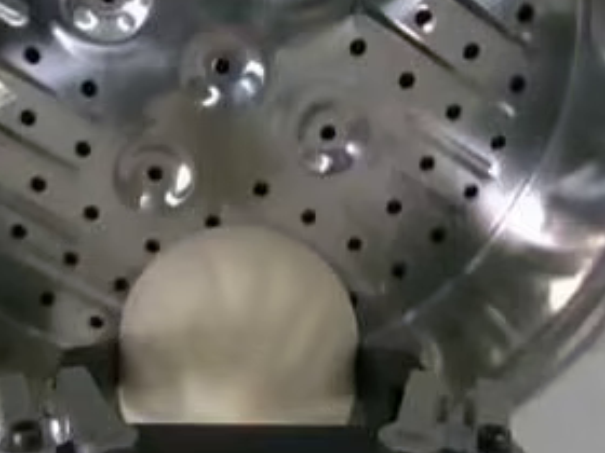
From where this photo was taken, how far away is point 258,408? 8.8in.
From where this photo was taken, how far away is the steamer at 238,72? 11.0in.
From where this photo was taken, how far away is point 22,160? 10.9in.
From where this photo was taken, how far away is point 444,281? 12.9in.
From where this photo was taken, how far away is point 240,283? 8.9in.
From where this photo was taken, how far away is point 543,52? 11.6in.
